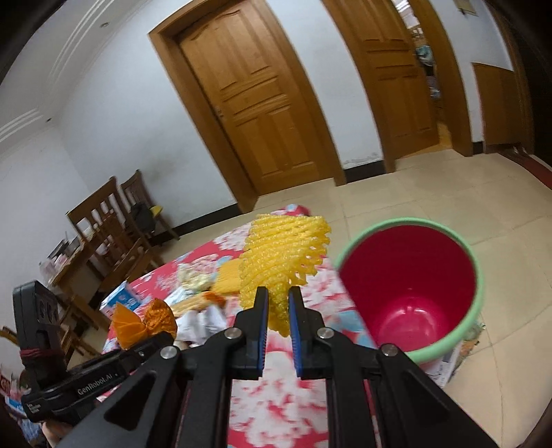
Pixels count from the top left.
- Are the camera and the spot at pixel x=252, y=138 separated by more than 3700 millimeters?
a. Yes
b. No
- b. No
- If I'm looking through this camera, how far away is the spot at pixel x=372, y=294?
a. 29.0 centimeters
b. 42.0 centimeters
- b. 42.0 centimeters
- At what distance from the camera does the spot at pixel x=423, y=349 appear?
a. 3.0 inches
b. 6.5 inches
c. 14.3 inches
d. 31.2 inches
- b. 6.5 inches
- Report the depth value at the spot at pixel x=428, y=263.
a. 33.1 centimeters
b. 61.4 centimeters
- a. 33.1 centimeters
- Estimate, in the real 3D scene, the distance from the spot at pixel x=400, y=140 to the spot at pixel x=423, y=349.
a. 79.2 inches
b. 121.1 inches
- a. 79.2 inches
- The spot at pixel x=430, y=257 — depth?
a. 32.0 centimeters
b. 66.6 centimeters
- a. 32.0 centimeters
